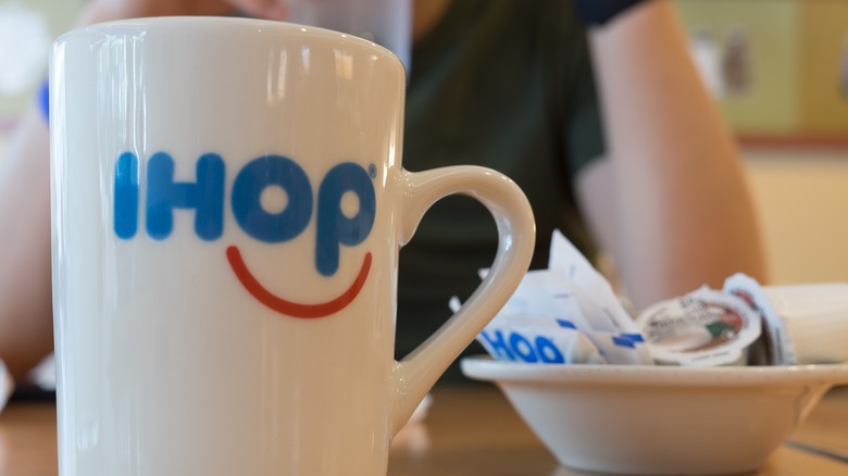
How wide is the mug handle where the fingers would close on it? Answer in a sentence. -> The real-world width of the mug handle is close to 3.3 cm.
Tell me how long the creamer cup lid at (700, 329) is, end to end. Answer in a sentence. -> Physically, the creamer cup lid at (700, 329) is about 3.6 cm in length.
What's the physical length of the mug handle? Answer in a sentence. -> The estimate for the length of the mug handle is 7.5 cm.
